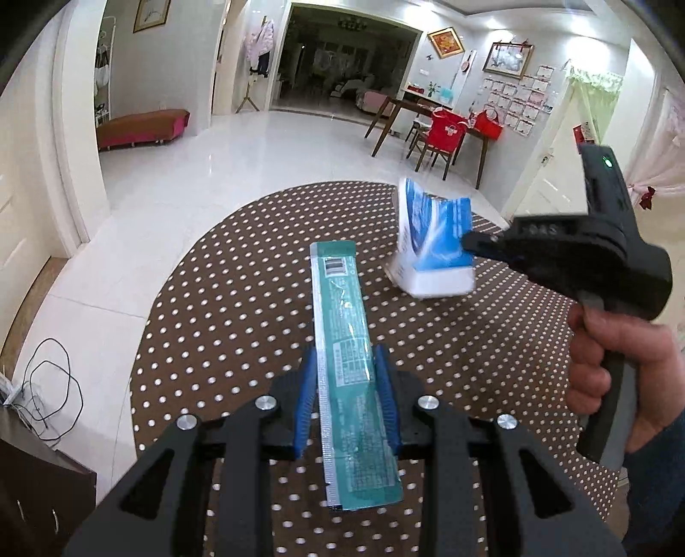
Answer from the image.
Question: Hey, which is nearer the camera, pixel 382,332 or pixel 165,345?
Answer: I'd say pixel 165,345.

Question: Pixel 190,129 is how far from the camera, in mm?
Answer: Approximately 2173mm.

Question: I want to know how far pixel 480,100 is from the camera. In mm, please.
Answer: 2666mm.

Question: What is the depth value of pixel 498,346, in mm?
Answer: Roughly 203mm.

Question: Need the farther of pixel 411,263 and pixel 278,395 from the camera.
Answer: Pixel 411,263 is further away.

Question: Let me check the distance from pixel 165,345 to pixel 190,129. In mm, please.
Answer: Best guess: 3154mm.

